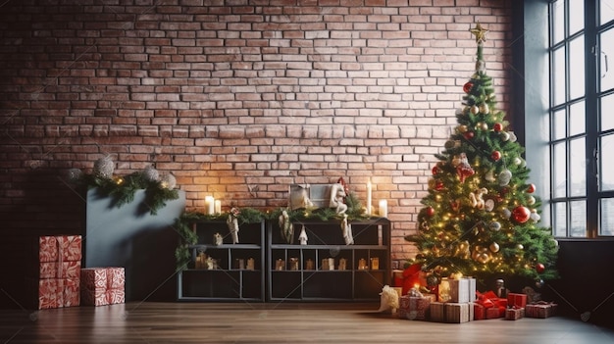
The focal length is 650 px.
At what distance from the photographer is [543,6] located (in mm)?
6473

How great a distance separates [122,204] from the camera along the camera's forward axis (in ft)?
20.4

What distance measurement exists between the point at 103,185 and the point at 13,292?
4.53 feet

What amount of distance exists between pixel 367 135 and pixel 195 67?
1.94 m

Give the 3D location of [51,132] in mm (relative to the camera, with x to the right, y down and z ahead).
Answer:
(-2668, -410, 6793)

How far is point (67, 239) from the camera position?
5820 millimetres

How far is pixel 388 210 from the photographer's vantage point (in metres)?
6.70

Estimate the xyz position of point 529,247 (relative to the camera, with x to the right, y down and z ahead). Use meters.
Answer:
(1.85, 0.63, 5.41)

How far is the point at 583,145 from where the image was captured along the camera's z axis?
5.70 meters

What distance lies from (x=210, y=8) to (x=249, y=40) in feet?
1.78

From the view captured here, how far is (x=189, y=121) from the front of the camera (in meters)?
6.80

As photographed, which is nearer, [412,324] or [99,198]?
[412,324]

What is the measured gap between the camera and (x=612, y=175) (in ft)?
17.0

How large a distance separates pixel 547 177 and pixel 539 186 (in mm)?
113

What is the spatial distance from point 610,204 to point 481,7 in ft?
8.62

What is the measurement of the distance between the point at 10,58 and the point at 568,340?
19.6 feet

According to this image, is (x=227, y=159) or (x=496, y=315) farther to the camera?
(x=227, y=159)

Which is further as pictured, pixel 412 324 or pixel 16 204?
pixel 16 204

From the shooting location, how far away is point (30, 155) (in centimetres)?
679

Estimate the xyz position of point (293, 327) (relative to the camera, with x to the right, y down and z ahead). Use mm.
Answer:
(-93, 1094, 4562)

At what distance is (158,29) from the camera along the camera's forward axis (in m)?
6.85
